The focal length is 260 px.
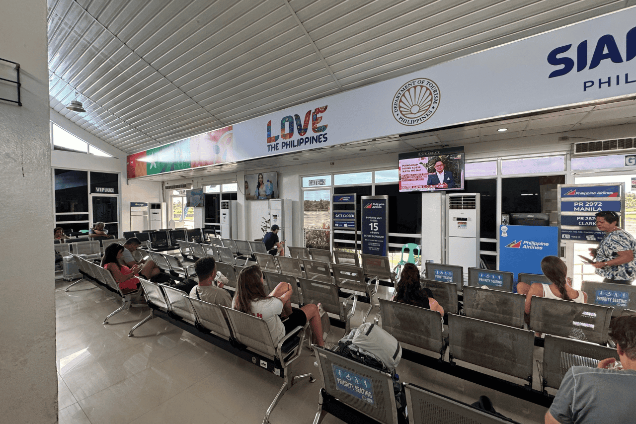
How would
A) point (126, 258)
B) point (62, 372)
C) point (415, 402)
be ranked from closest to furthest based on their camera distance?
1. point (415, 402)
2. point (62, 372)
3. point (126, 258)

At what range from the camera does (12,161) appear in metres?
1.41

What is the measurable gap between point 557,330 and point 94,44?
9.93 meters

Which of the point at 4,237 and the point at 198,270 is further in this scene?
the point at 198,270

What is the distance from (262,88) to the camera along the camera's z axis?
617cm

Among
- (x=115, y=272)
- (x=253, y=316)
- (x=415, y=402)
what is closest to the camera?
(x=415, y=402)

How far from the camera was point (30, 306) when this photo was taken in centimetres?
145

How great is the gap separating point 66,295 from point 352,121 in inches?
249

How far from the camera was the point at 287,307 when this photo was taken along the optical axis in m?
2.70

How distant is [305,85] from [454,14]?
294 centimetres

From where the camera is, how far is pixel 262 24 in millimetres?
4727

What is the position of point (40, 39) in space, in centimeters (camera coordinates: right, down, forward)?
(-157, -98, 149)

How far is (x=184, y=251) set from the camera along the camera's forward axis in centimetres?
873

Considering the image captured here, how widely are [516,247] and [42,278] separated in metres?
6.26

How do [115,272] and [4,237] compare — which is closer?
[4,237]

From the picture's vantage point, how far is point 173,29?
5297 mm

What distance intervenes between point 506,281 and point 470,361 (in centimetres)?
178

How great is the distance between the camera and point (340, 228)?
781cm

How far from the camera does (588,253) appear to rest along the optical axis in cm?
450

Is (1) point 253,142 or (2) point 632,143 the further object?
(1) point 253,142

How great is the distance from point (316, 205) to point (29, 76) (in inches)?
283

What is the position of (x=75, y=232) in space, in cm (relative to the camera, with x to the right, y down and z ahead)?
(-976, 82, 1058)

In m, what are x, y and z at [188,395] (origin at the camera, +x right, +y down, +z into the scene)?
(-1.12, 1.59, 2.28)
